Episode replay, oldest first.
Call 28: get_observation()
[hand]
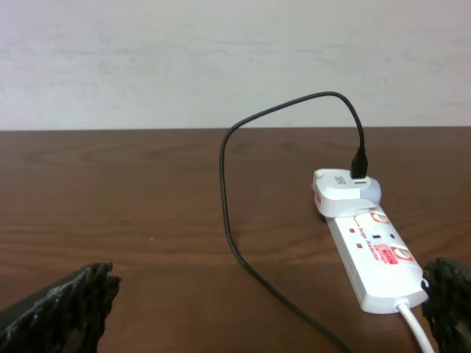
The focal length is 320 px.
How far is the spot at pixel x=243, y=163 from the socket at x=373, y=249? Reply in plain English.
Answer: roughly 250 millimeters
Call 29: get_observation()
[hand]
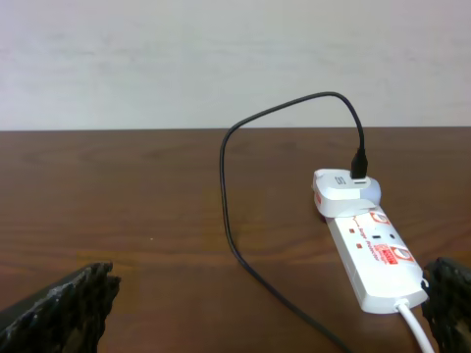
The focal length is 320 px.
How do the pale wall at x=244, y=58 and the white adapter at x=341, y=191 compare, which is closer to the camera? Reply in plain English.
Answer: Going with the white adapter.
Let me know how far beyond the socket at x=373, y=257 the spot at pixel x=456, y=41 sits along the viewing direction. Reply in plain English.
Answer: The spot at pixel x=456, y=41 is 246 millimeters farther back.
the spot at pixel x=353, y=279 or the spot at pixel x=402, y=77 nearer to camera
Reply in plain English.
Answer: The spot at pixel x=353, y=279 is closest.
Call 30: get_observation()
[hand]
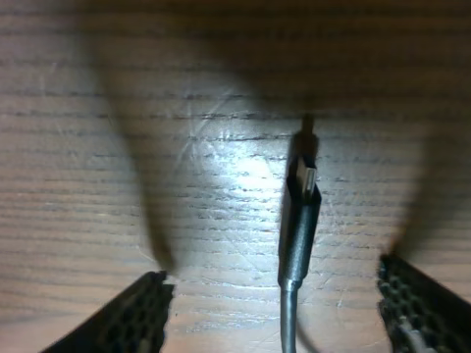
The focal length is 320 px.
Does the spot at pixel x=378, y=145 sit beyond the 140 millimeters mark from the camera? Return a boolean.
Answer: False
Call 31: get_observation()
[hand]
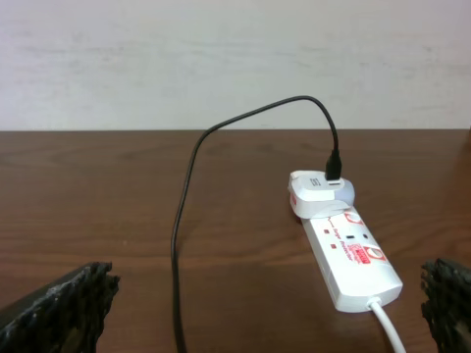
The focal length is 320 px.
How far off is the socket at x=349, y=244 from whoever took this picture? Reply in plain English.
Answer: Around 310 millimeters.
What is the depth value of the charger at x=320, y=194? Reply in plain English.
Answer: Maybe 339 millimeters.
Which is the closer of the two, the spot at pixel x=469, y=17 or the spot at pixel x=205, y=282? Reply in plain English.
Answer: The spot at pixel x=205, y=282 is closer to the camera.
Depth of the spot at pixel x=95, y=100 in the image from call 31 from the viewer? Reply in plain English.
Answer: Depth: 584 millimeters.
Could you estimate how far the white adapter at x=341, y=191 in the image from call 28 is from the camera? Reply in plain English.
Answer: 333 millimeters or so.
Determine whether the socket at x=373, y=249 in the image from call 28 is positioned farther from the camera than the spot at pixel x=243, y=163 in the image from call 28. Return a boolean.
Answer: False
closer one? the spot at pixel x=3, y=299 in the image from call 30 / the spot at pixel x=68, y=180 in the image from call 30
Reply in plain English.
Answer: The spot at pixel x=68, y=180 in the image from call 30 is the nearer one.
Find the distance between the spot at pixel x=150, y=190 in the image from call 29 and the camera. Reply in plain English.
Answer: I'd estimate 441 millimeters.
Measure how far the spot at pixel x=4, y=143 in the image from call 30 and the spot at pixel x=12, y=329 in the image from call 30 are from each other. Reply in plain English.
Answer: I'd say 107 millimeters.
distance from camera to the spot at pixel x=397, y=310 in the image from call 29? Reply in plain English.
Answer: The spot at pixel x=397, y=310 in the image from call 29 sits about 258 millimeters away.
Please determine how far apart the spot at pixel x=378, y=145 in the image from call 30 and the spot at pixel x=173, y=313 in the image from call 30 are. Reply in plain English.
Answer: Close to 95 millimeters.
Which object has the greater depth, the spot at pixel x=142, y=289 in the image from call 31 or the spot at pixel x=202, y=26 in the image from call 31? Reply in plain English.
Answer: The spot at pixel x=202, y=26 in the image from call 31, I'd say.
